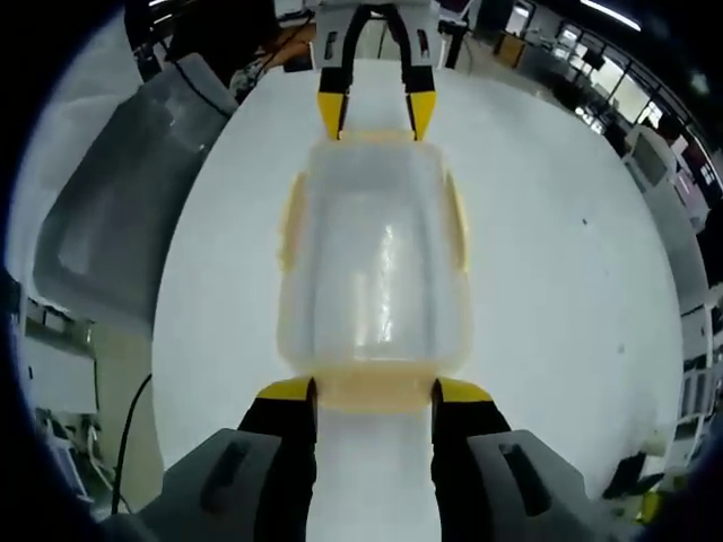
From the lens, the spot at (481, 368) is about 18.4 cm away.
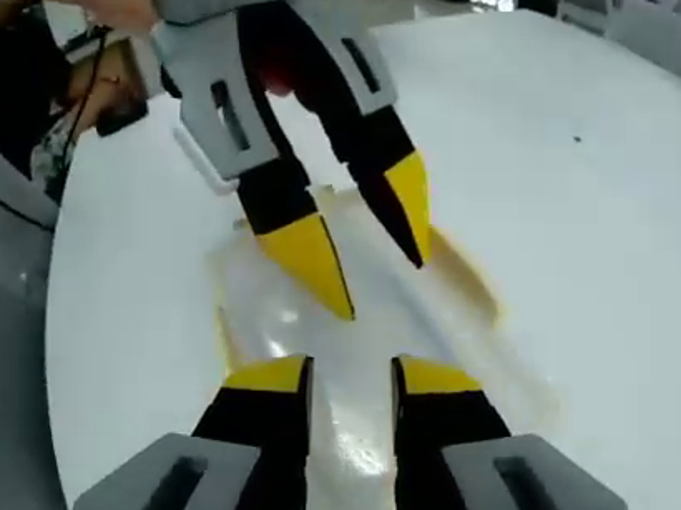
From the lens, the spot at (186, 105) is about 10.2 cm away.
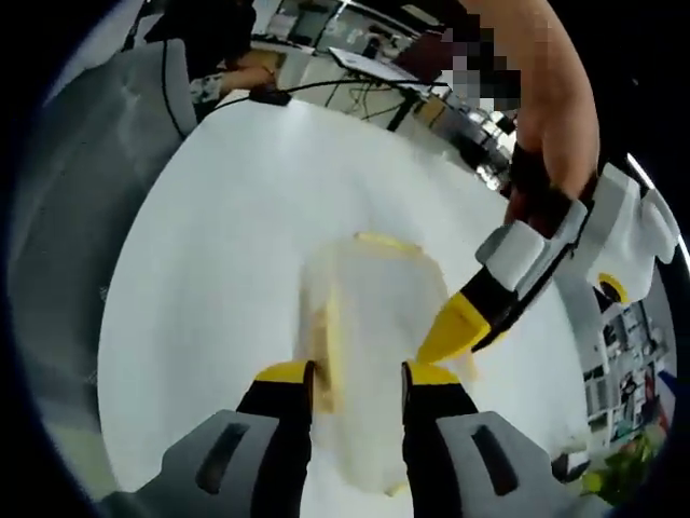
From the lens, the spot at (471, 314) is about 10.8 cm away.
